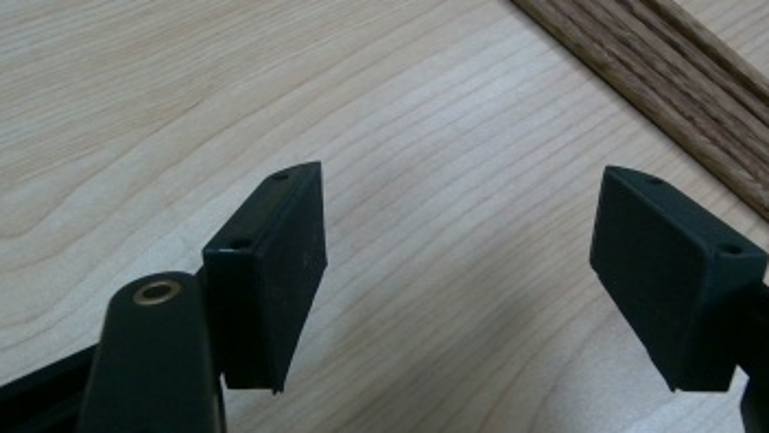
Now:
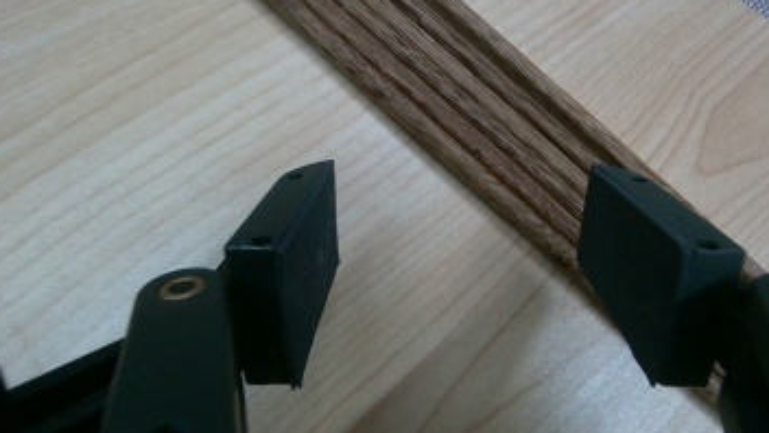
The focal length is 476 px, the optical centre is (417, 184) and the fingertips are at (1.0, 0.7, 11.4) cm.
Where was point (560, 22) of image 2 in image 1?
[748, 18]
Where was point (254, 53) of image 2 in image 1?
[491, 28]
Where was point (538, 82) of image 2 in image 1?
[739, 65]
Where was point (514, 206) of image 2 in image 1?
[727, 163]
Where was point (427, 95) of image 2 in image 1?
[645, 69]
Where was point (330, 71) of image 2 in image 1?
[556, 46]
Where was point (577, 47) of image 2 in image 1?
[766, 39]
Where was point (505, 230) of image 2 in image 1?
[715, 184]
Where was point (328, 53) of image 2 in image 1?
[558, 31]
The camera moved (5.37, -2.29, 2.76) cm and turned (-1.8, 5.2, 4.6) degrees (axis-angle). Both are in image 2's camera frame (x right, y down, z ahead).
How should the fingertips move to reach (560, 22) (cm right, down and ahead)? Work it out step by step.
Match in image 1: (748, 18)
Lens distortion: small
With the camera's turn undone = (748, 18) rotated by (1.8, -5.2, -4.6) degrees = (677, -13)
Shift in x = 677 - 560 = 117 px
Pixels from centre = 677 - 417 = 260 px
Depth = (focal length * move right - pixels from centre * move ahead) / shift = (476 * 5.37 - 260 * 2.76) / 117 = (2556.12 - 717.6) / 117 = 1838.52 / 117 = 15.7 cm
Right of the camera = (x - centre x) * depth / focal length = (560 - 417) * 15.7 / 476 = 4.7 cm
Down from the camera = (y - centre y) * depth / focal length = (22 - 184) * 15.7 / 476 = -5.3 cm
Offset = (right, down, depth) - fingertips = (4.7, -5.3, 15.7) - (1.0, 0.7, 11.4) = (3.7, -6.0, 4.3) cm
If I closed now, would that point be between the fingertips? no
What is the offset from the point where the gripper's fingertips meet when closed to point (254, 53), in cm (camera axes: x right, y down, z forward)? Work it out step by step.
Match in image 1: (491, 28)
Lens distortion: small
With the camera's turn undone = (491, 28) rotated by (1.8, -5.2, -4.6) degrees = (435, 9)
Shift in x = 435 - 254 = 181 px
Pixels from centre = 435 - 417 = 18 px
Depth = (focal length * move right - pixels from centre * move ahead) / shift = (476 * 5.37 - 18 * 2.76) / 181 = (2556.12 - 49.68) / 181 = 2506.44 / 181 = 13.8 cm
Right of the camera = (x - centre x) * depth / focal length = (254 - 417) * 13.8 / 476 = -4.7 cm
Down from the camera = (y - centre y) * depth / focal length = (53 - 184) * 13.8 / 476 = -3.8 cm
Offset = (right, down, depth) - fingertips = (-4.7, -3.8, 13.8) - (1.0, 0.7, 11.4) = (-5.7, -4.5, 2.4) cm
If I closed now, would that point be between the fingertips? no
